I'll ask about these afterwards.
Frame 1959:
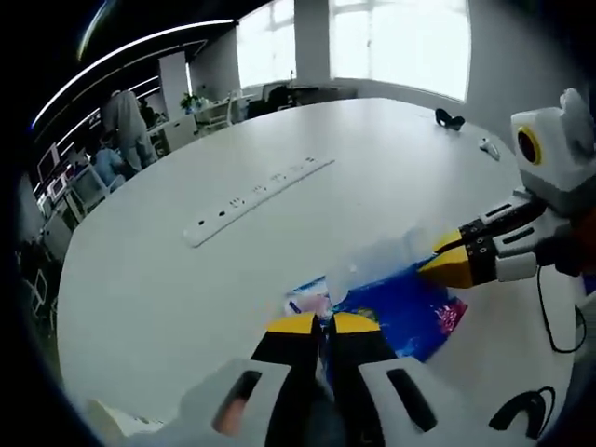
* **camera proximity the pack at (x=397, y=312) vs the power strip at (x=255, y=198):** pack
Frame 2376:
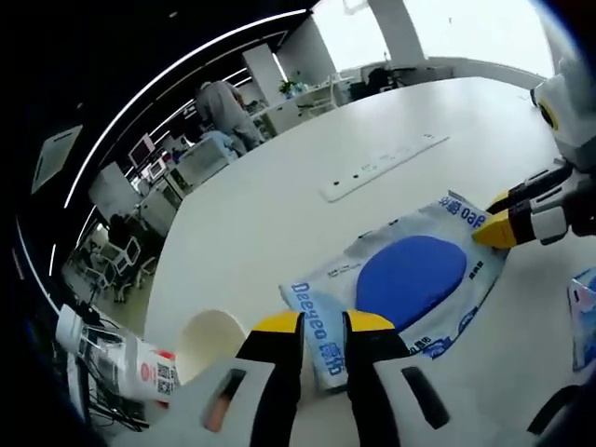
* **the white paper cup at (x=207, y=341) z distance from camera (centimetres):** 11
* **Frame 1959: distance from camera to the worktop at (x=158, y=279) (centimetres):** 18
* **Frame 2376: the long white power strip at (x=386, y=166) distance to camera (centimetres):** 30
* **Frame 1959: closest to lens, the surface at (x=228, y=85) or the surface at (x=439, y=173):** surface at (x=439, y=173)
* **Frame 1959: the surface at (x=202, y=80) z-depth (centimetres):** 358
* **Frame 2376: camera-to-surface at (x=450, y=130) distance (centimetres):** 32
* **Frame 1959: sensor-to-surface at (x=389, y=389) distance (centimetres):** 4
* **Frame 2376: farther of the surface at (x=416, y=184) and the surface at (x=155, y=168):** surface at (x=155, y=168)
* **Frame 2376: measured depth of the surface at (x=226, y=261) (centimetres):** 29
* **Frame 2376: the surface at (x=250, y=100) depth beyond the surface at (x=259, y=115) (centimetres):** 195
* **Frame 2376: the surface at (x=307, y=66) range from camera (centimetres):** 375
